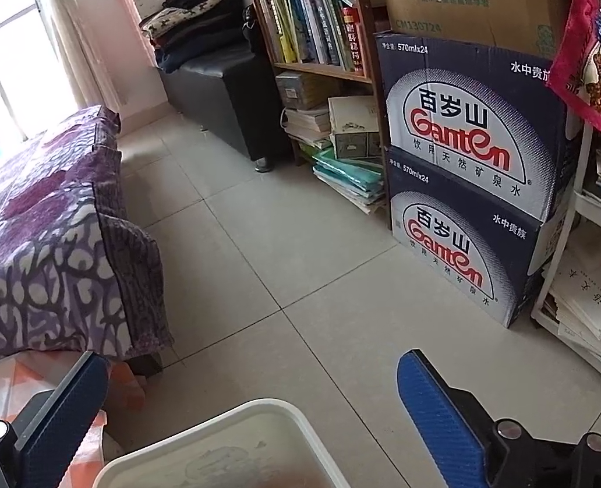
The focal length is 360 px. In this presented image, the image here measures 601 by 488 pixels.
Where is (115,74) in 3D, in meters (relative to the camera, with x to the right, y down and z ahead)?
(-1.167, -1.124, 1.923)

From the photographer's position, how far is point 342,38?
0.69 m

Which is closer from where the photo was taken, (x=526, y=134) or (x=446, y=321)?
(x=526, y=134)

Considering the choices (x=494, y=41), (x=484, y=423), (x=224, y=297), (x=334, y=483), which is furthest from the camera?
(x=224, y=297)

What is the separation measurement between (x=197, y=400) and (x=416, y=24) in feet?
2.52

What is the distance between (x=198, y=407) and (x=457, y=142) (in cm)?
63.9

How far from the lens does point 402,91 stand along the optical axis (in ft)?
1.92

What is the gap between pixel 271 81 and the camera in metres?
1.02

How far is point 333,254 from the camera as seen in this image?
83.9 centimetres

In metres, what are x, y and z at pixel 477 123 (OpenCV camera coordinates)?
(0.271, -0.181, 0.474)

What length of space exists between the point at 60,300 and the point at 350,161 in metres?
0.68

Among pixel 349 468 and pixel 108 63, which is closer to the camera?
pixel 349 468

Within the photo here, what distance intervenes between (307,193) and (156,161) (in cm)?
89.4

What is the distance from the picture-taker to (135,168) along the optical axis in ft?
5.14

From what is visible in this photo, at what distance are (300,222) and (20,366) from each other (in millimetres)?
743

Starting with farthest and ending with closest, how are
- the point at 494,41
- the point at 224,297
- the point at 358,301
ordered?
the point at 224,297
the point at 358,301
the point at 494,41

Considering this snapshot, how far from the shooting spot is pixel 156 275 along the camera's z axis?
1.814ft

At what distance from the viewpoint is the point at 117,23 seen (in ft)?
5.80

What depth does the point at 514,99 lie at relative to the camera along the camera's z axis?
0.39 metres

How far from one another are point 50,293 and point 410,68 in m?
0.68

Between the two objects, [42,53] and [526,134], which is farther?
[42,53]

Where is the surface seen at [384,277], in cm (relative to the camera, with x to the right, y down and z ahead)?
(18.1, 7.0, 75.2)

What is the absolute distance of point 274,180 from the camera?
46.03 inches
